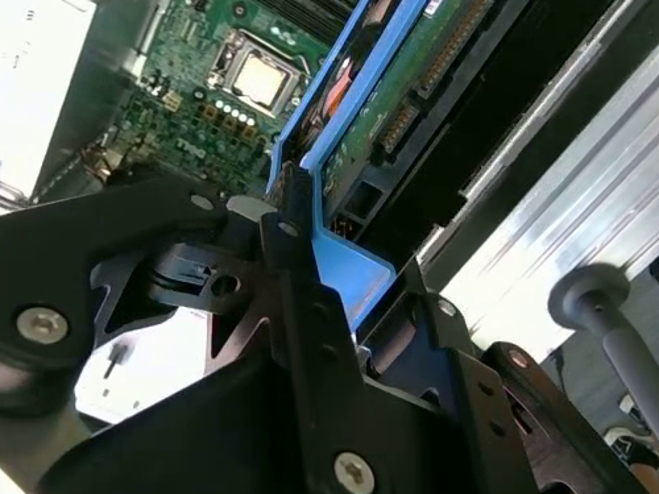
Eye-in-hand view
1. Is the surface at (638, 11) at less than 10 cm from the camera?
no
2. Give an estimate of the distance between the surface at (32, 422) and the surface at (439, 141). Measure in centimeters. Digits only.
10.8
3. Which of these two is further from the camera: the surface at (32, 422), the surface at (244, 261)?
surface at (244, 261)
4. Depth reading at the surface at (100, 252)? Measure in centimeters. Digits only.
8.4
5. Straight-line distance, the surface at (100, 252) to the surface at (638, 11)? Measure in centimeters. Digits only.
28.9
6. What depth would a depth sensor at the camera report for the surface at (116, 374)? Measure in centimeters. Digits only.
60.7
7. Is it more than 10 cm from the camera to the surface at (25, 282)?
no
